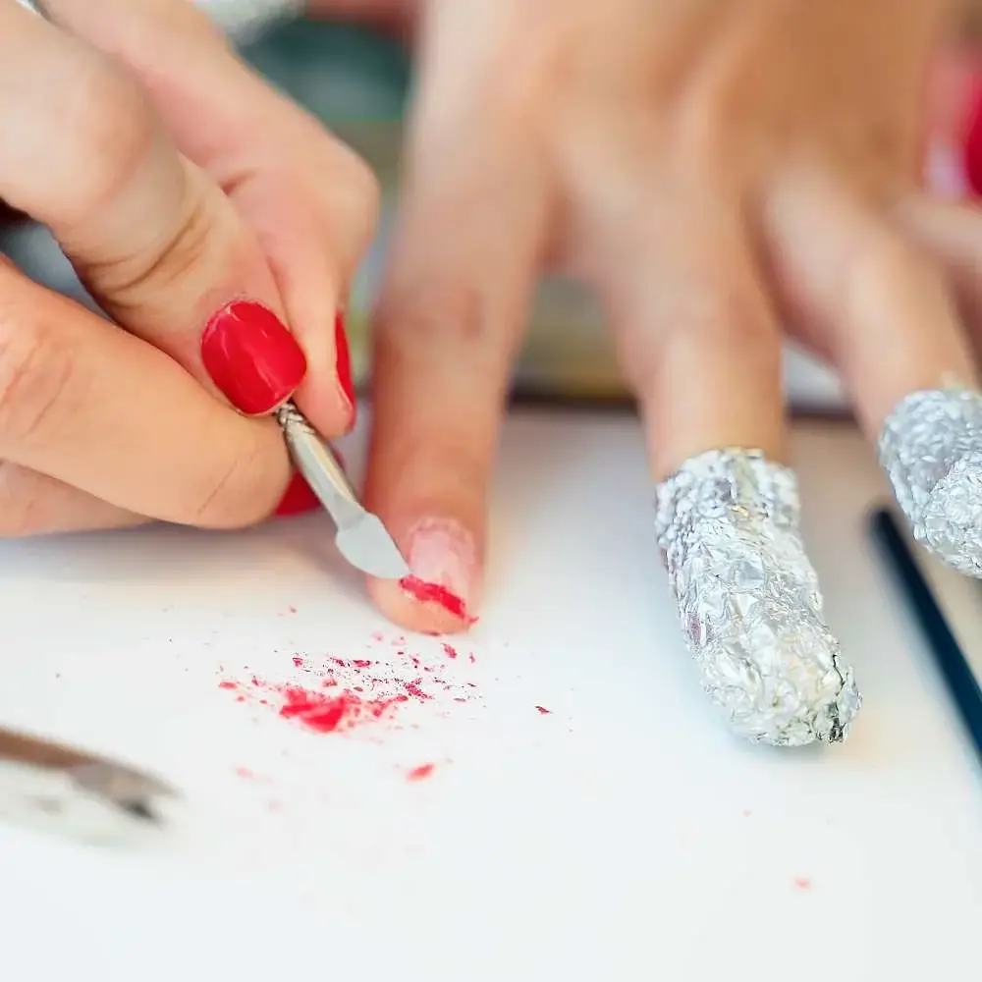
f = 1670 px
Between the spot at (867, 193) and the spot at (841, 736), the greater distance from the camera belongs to the spot at (867, 193).
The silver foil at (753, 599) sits 20 centimetres from the camera.
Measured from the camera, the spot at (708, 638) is 20 centimetres away.
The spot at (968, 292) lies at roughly 25 centimetres from the camera.
